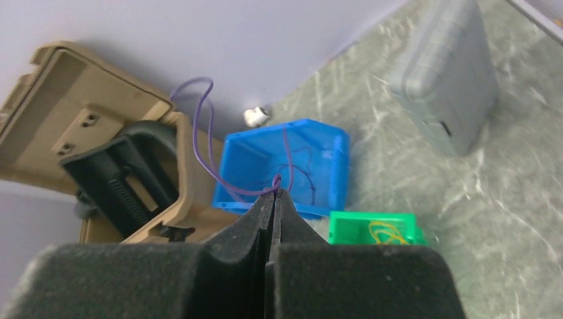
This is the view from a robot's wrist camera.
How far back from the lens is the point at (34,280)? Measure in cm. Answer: 3.1 cm
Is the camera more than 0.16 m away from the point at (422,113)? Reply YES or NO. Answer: YES
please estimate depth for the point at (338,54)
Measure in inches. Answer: 25.1 in
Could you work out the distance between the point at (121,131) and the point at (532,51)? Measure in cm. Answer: 78.7 cm
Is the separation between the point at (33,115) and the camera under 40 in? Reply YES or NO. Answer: YES
